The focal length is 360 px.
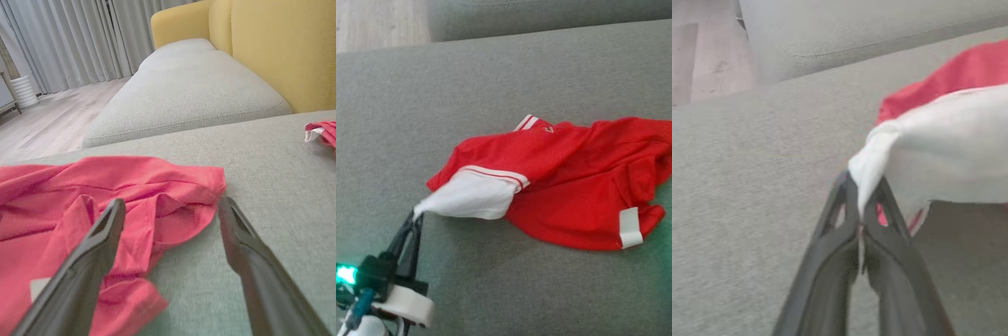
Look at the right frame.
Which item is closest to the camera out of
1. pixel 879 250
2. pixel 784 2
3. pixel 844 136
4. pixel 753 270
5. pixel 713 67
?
pixel 879 250

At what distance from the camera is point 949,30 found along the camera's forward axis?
0.570 m

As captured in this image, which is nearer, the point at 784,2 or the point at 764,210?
the point at 764,210

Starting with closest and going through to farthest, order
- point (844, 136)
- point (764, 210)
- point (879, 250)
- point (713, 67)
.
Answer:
point (879, 250) < point (764, 210) < point (844, 136) < point (713, 67)

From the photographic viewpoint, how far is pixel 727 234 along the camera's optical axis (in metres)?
0.201

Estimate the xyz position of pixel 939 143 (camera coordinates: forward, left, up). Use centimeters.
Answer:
(11.4, -3.3, 0.8)

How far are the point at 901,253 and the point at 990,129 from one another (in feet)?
0.212

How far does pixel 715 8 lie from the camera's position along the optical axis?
2.324 meters

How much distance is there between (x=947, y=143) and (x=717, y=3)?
2713 millimetres

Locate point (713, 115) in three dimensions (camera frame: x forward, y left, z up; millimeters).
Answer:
(326, 115, 48)

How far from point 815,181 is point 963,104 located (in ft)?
0.399

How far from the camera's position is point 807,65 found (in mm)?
550

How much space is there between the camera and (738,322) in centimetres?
16.1

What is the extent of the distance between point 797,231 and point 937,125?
0.356 ft

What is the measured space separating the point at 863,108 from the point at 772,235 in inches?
5.33

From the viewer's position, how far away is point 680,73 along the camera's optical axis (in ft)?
4.820

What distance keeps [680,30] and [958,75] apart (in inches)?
86.10

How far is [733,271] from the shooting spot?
0.595 ft

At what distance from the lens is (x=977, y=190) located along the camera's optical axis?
0.414 feet

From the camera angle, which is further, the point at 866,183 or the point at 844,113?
the point at 844,113

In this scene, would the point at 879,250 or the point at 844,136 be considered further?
the point at 844,136

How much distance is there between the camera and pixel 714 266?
0.185 m

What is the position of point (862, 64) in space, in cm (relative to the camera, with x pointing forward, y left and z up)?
(37.5, -2.4, 11.2)
